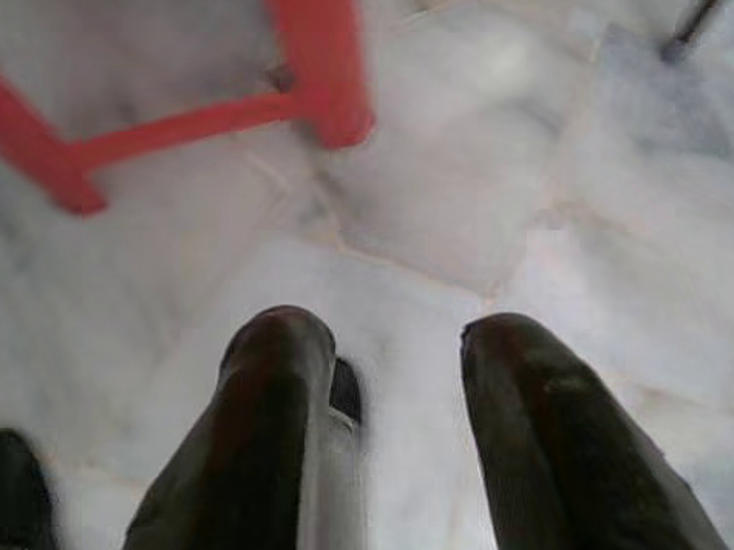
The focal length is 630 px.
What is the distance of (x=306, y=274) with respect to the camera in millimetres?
650

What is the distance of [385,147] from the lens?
0.66 meters

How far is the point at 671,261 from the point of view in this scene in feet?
2.20

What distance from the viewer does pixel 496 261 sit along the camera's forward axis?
2.162 feet

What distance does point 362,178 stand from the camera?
66.0 cm

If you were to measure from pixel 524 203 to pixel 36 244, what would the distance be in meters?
0.51

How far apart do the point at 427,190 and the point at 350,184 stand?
0.08 meters

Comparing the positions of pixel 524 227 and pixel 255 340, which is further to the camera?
pixel 524 227

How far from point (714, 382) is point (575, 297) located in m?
0.18

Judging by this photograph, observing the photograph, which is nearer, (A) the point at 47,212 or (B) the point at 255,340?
(B) the point at 255,340

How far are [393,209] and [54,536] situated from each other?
0.48 meters

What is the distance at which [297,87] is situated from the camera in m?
0.52

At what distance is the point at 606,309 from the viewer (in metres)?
0.66

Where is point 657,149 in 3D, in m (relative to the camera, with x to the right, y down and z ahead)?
(0.319, -0.139, 0.680)

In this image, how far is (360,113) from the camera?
1.989 ft

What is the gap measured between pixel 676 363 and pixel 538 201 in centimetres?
23.0

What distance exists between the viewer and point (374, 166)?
0.66 metres

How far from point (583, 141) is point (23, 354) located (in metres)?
0.63

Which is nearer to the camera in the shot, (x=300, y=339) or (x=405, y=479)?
(x=300, y=339)

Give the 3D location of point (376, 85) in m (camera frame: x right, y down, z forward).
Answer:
(0.009, -0.203, 0.671)

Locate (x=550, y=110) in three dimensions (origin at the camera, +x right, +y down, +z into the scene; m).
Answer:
(0.200, -0.180, 0.678)
